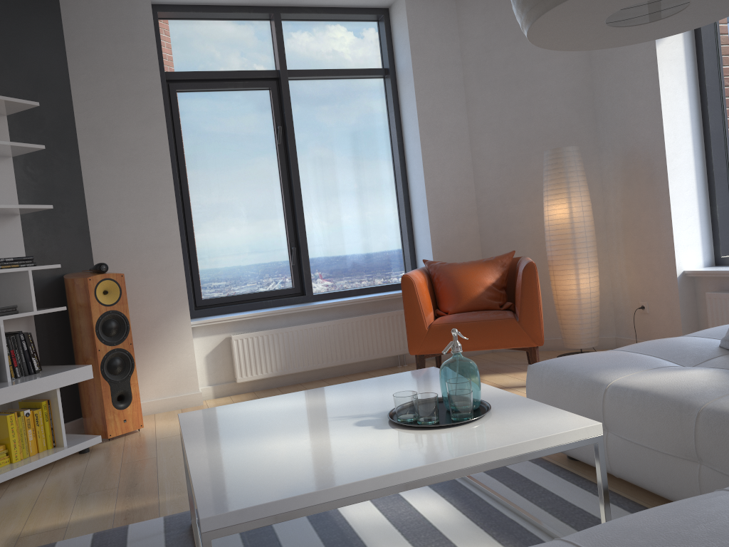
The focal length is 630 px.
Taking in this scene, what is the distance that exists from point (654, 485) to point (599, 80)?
348 centimetres

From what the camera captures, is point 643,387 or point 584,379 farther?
point 584,379

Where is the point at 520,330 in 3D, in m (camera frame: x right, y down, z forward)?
(0.99, 0.36, 3.98)

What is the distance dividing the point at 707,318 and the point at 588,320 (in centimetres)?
75

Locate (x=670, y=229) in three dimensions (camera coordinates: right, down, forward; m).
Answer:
(2.07, -0.30, 4.26)

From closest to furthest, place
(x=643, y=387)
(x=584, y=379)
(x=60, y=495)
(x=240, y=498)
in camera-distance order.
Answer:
(x=240, y=498), (x=643, y=387), (x=584, y=379), (x=60, y=495)

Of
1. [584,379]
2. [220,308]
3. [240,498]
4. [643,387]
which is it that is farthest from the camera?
[220,308]

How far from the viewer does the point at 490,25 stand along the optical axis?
5.10m

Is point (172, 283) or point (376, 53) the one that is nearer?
point (172, 283)

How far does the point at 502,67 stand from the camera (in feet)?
16.7

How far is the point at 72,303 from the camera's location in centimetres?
388

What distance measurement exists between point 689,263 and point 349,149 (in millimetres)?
2773

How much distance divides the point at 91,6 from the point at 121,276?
1913mm

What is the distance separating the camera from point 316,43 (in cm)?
531

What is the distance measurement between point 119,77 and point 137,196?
83 centimetres

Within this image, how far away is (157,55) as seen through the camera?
4777 millimetres

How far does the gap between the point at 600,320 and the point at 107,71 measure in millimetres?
4055

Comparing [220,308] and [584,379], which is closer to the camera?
[584,379]

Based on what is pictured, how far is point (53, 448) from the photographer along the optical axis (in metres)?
3.53

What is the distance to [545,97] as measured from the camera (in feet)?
16.3

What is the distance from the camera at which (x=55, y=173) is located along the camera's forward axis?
162 inches

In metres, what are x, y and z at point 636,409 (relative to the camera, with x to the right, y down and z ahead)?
(0.92, 0.46, 2.15)

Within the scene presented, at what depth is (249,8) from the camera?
4999 mm
